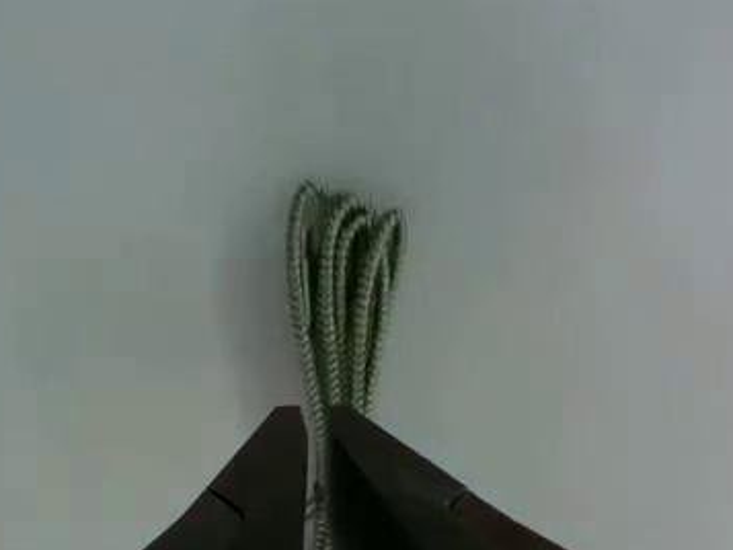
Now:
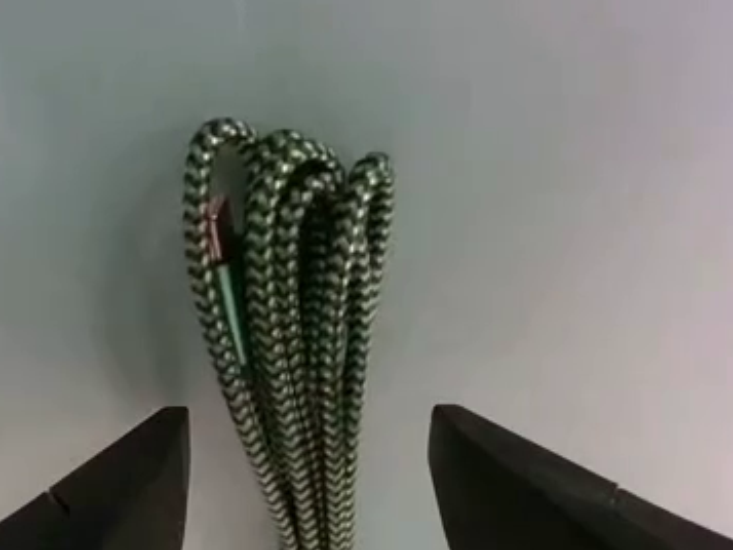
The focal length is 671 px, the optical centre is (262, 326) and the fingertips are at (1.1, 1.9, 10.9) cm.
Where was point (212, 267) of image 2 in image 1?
[300, 266]
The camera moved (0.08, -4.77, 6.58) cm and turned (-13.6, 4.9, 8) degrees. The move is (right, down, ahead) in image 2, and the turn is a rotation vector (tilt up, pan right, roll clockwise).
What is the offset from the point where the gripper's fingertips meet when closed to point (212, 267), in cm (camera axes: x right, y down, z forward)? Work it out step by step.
Same point in image 1: (300, 266)
Lens distortion: small
With the camera's turn undone = (300, 266) rotated by (13.6, -4.9, -8) degrees = (222, 98)
Parallax in y = 98 - 267 = -169 px
Pixels from centre = 98 - 326 = -228 px
Depth = (focal length · move down - pixels from centre · move ahead) / parallax = (671 · (-4.77) - (-228) · 6.58) / (-169) = (-3200.67 - (-1500.24)) / (-169) = -1700.43 / (-169) = 10.1 cm
Right of the camera = (x - centre x) · depth / focal length = (212 - 262) · 10.1 / 671 = -0.8 cm
Down from the camera = (y - centre y) · depth / focal length = (267 - 326) · 10.1 / 671 = -0.9 cm
From the fingertips = (right, down, depth) - fingertips = (-0.8, -0.9, 10.1) - (1.1, 1.9, 10.9) = (-1.9, -2.8, -0.8) cm
Would the fingertips close on that exact spot? no
